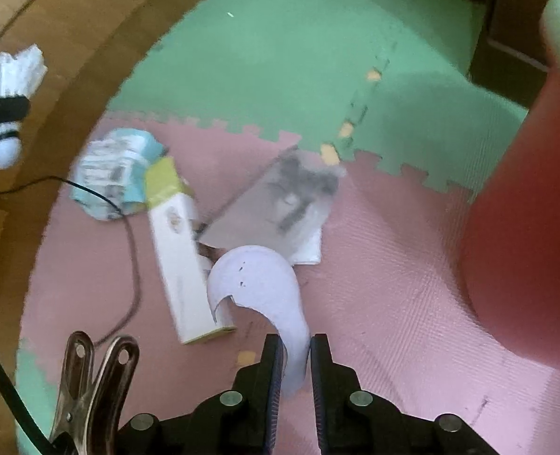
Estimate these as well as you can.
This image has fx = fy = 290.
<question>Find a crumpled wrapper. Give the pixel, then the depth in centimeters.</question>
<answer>x=117, y=169, 38 cm</answer>
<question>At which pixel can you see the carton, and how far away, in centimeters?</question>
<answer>x=180, y=259, 30 cm</answer>
